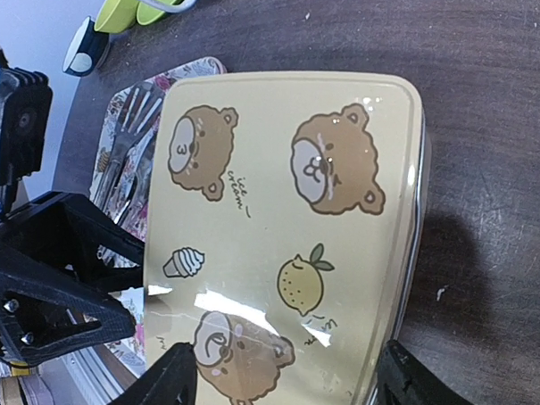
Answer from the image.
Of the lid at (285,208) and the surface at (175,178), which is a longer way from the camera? The surface at (175,178)
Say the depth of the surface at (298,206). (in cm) About 10.7 cm
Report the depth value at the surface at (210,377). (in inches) About 4.9 in
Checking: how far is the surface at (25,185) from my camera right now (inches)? About 20.8 in
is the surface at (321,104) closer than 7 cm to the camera No
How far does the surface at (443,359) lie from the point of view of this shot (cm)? About 12.2 cm
